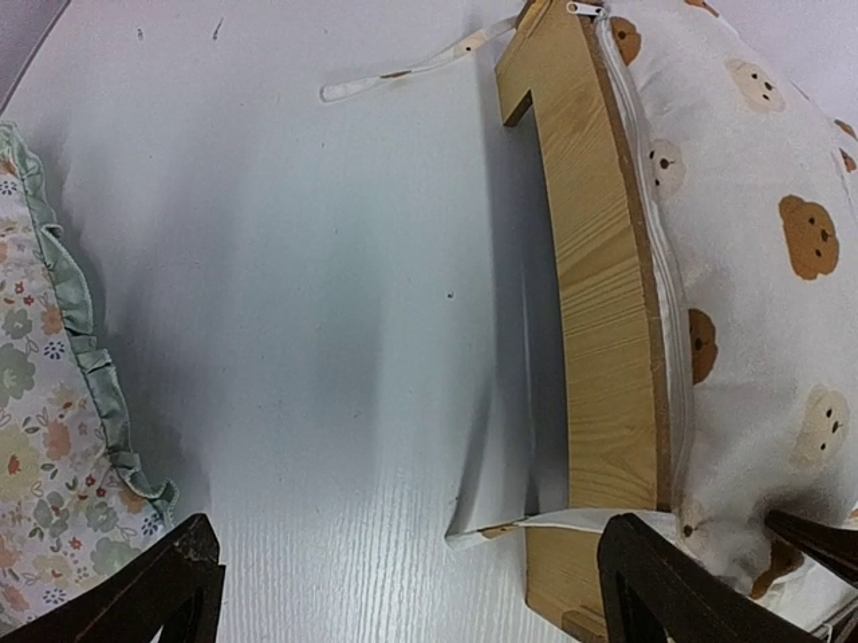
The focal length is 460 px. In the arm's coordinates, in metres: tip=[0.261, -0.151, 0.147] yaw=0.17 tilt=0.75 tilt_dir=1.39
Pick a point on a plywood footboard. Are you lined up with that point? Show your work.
Plywood footboard: pixel (550, 70)
Where the gripper would land, going straight down: (331, 479)
Gap right in the picture ≈ 0.106 m
Gap up in the picture ≈ 0.231 m
Picture right, in the arm's axes = (cos(yaw), sin(yaw)) = (cos(0.17), sin(0.17)) = (0.986, 0.169)
Picture up, in the arm's axes = (-sin(yaw), cos(yaw)) = (-0.169, 0.986)
Move = gap right · picture right + gap up · picture up = 0.106 · (0.986, 0.169) + 0.231 · (-0.169, 0.986) = (0.065, 0.246) m
New position = tip + move = (0.261, -0.151) + (0.065, 0.246) = (0.326, 0.095) m
Distance to move = √(0.065² + 0.246²) = 0.254 m
Lined up (within 0.02 m)? 0.254 ≥ 0.02, so no
